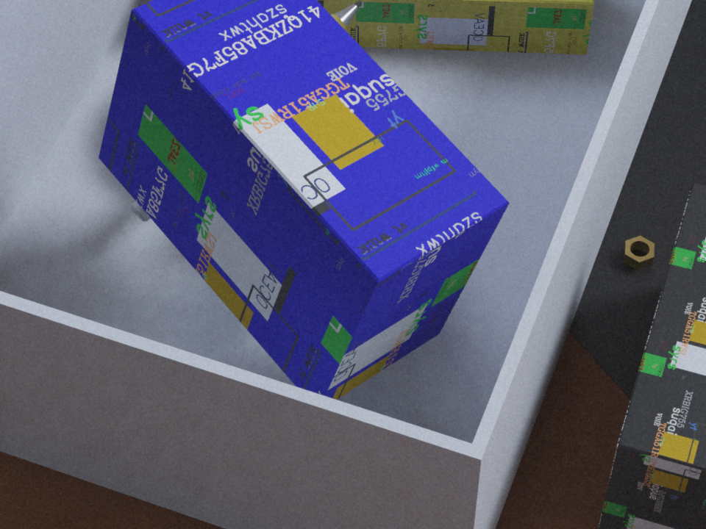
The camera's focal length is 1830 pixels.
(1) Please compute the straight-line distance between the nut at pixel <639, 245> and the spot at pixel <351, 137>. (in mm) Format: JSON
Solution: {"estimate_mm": 201}
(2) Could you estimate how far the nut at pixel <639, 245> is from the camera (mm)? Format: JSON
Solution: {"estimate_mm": 821}
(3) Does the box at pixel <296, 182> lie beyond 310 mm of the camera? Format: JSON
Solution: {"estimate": true}
